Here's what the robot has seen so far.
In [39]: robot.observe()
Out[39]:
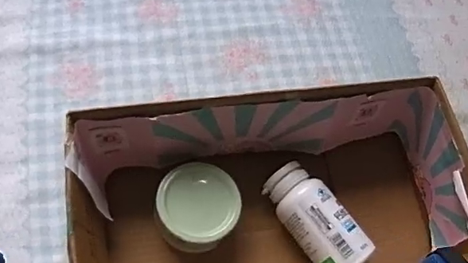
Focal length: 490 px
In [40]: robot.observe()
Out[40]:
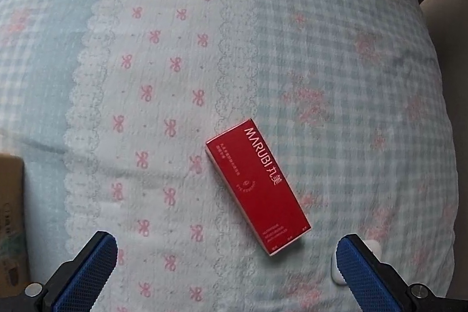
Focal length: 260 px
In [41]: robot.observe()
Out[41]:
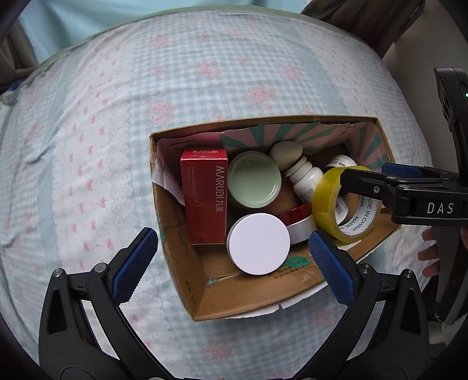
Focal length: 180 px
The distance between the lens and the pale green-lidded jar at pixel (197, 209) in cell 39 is 39.1 cm.
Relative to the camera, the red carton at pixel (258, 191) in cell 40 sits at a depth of 19.9 cm.
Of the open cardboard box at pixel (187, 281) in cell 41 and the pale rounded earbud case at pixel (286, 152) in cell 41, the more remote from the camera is the pale rounded earbud case.
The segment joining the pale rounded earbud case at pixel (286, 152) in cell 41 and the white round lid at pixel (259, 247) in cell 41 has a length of 12.0 cm.
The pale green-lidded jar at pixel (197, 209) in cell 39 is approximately 7.0 cm in width.
